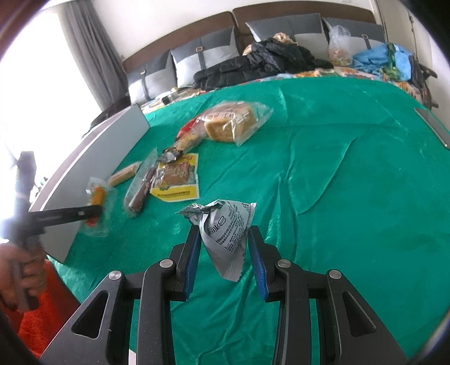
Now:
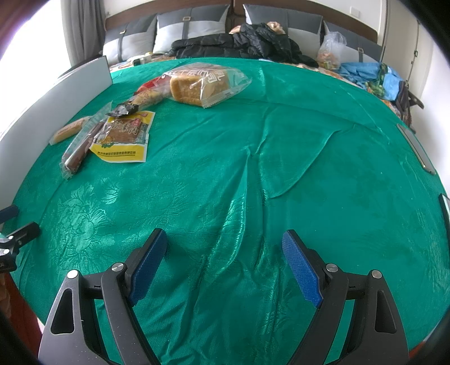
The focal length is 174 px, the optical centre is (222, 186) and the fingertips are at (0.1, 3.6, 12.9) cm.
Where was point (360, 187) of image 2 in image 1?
[379, 189]
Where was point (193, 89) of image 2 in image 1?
[225, 129]
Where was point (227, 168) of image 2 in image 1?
[264, 195]
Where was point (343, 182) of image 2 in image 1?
[361, 188]
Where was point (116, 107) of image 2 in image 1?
[163, 153]
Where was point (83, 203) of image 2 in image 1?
[152, 236]
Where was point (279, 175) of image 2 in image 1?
[305, 194]
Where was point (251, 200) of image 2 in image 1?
[284, 218]
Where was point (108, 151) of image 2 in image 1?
[166, 193]
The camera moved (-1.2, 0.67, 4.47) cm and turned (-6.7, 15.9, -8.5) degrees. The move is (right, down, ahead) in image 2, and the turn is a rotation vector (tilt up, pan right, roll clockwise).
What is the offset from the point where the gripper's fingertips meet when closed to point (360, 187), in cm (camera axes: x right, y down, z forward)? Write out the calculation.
Same point in image 1: (379, 189)
Lens distortion: too large to triangulate
Estimated depth ≈ 14.3 cm
Right of the camera ≈ 14.8 cm
Down from the camera ≈ 0.2 cm
From the fingertips = (right, down, depth) - fingertips = (14.8, 0.2, 14.3) - (0.1, 3.6, 12.9) = (14.7, -3.4, 1.4) cm
Between the fingers? no
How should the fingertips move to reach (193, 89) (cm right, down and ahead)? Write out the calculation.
Same point in image 1: (225, 129)
Lens distortion: too large to triangulate
Estimated depth ≈ 20.8 cm
Right of the camera ≈ -4.1 cm
Down from the camera ≈ -13.2 cm
From the fingertips = (right, down, depth) - fingertips = (-4.1, -13.2, 20.8) - (0.1, 3.6, 12.9) = (-4.2, -16.8, 7.9) cm
Between the fingers? no
